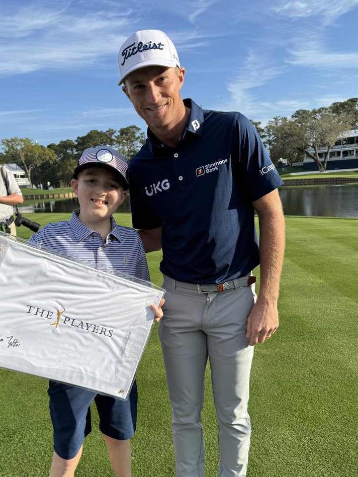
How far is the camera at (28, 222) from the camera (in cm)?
480.9
